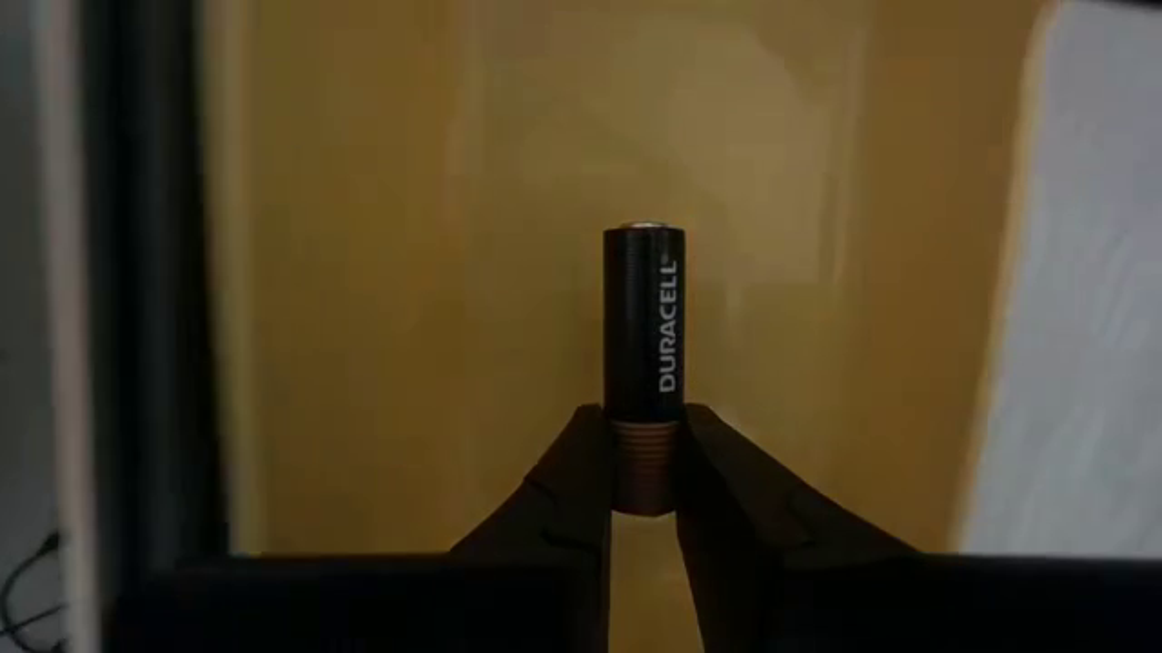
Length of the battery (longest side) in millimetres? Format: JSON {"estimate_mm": 46}
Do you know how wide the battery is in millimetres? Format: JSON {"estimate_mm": 13}
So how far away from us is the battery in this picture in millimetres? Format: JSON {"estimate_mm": 91}
